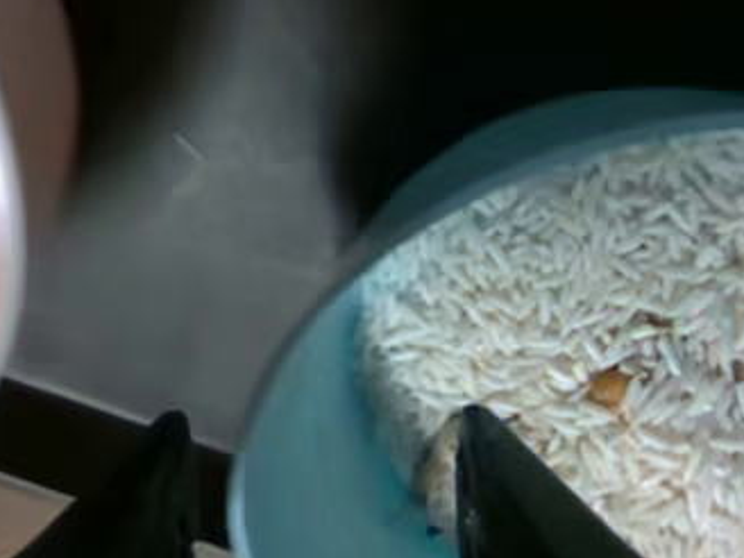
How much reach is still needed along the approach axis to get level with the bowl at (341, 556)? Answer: 0.017 m
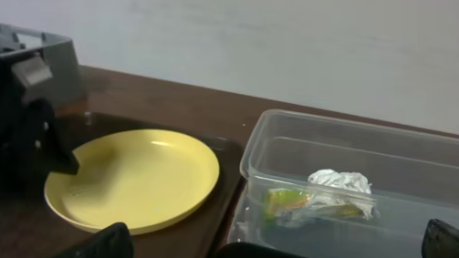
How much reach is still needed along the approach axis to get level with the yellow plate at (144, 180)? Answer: 0.233 m
